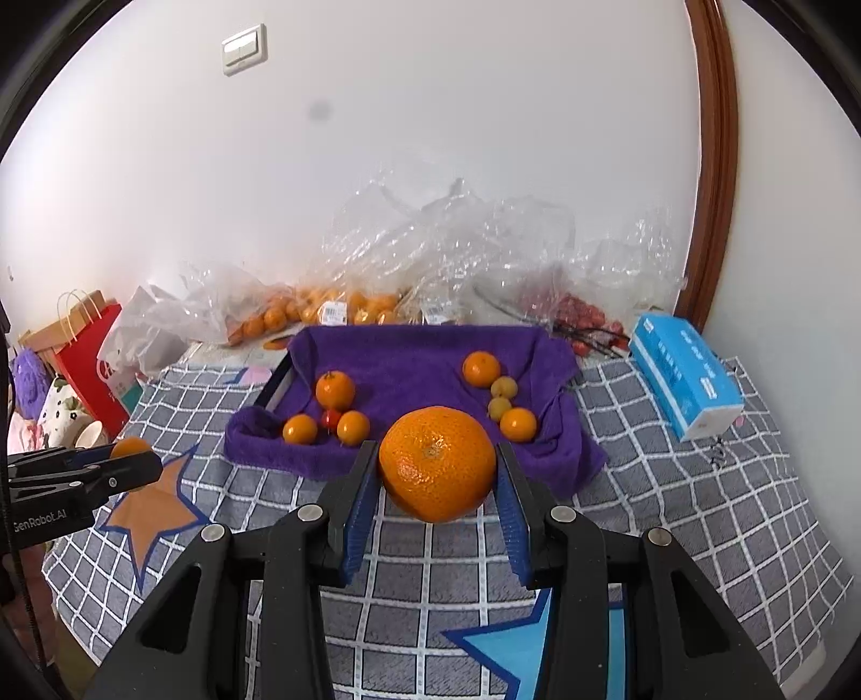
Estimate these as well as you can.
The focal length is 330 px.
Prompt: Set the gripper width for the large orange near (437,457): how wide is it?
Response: 3.8 centimeters

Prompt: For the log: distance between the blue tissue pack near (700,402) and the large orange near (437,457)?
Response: 29.7 centimeters

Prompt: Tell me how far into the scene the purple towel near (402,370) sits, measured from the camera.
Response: 40.5 centimeters

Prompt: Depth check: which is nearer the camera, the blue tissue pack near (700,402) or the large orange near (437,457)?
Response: the large orange

